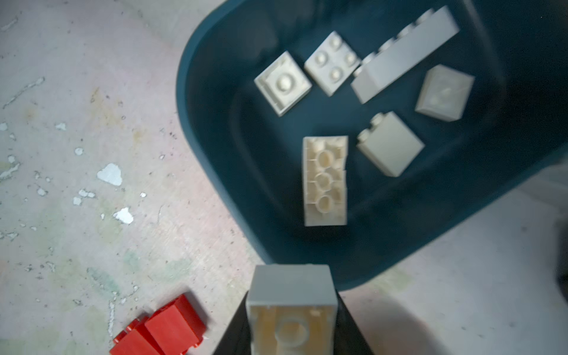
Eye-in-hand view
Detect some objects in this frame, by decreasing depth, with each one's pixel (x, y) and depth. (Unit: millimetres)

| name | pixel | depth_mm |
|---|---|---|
| red lego brick | [176, 327] | 170 |
| dark blue plastic bin | [514, 123] | 157 |

